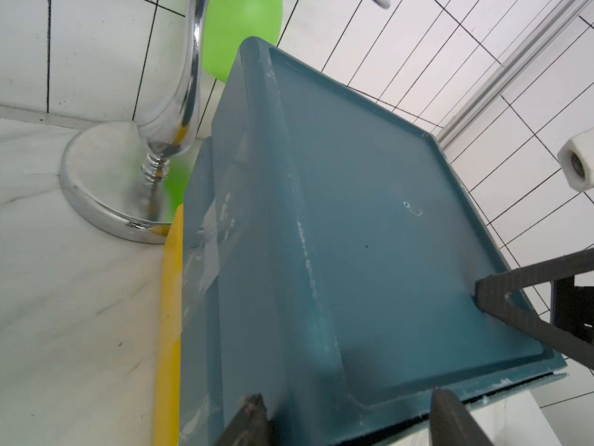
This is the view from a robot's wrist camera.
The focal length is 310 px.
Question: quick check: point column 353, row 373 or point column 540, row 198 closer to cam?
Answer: point column 353, row 373

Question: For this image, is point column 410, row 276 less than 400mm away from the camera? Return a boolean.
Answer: True

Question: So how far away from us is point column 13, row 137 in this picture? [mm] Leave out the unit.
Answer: 345

